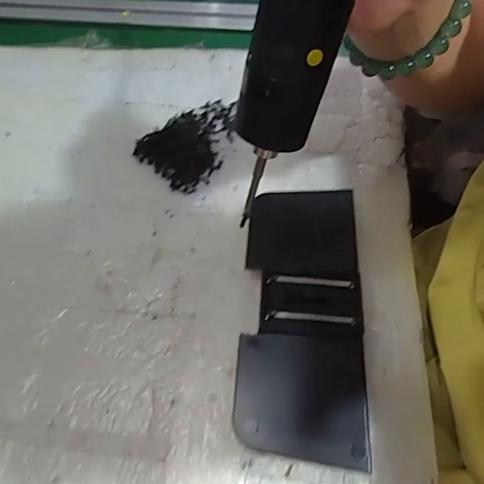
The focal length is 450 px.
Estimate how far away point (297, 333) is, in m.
0.263
